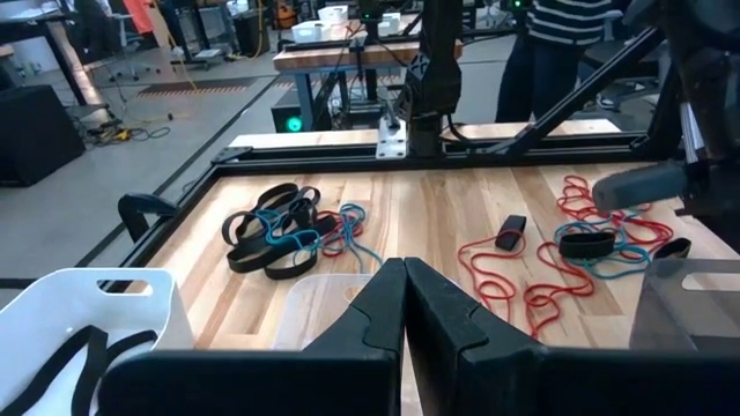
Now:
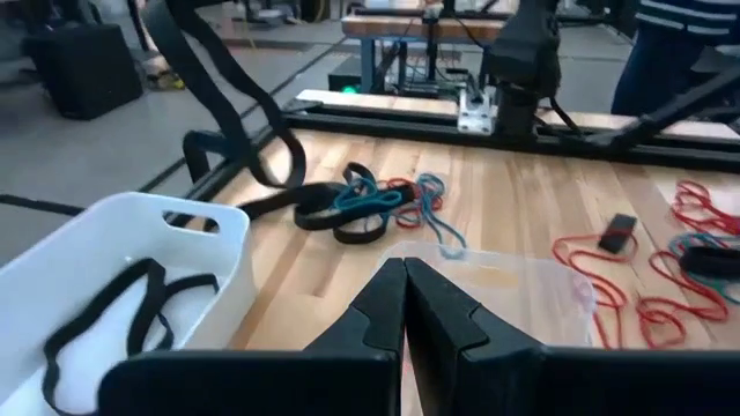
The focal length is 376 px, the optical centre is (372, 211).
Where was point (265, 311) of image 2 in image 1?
hidden
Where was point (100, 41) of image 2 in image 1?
[30, 104]
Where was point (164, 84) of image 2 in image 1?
[108, 138]
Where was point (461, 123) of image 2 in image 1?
[379, 150]
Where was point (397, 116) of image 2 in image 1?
[323, 151]
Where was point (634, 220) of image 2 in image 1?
[524, 218]
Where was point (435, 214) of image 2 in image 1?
[356, 240]
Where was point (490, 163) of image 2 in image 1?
[407, 184]
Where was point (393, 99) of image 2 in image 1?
[320, 135]
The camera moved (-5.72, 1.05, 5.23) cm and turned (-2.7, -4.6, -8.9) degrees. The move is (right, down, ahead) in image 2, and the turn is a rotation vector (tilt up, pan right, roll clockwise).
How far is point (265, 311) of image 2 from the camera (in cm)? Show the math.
Same point in image 1: hidden, so can't triangulate
Depth ≈ 32.1 cm
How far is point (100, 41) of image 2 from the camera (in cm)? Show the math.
Same point in image 1: (30, 104)
Lens distortion: small
Corrected for the turn = (30, 104) rotated by (2.7, 4.6, 8.9) degrees = (97, 45)
Disparity in y = 45 - 41 = 4 px, too small to triangulate
Depth ≈ 284.1 cm
